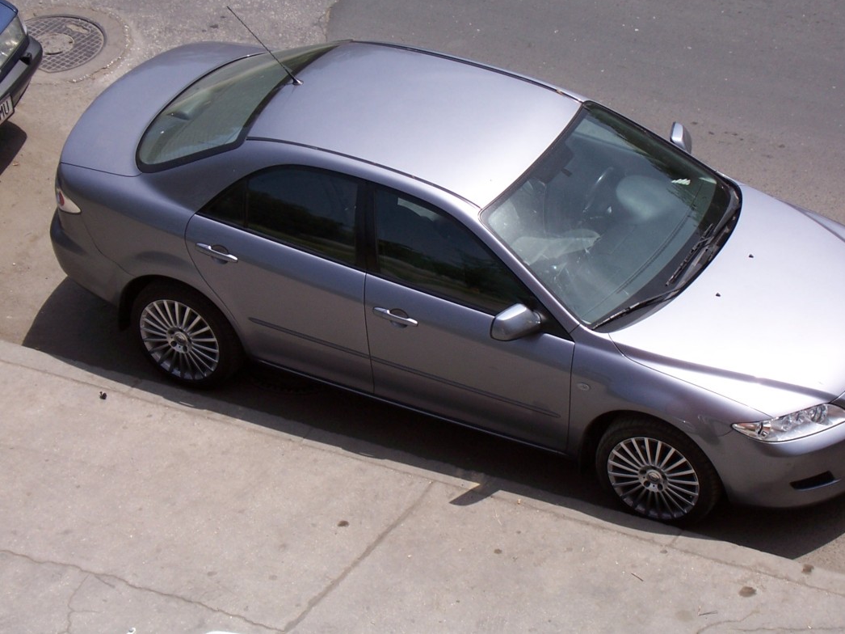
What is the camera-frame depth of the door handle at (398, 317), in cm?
1986.4
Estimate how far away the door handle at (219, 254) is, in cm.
2024.1
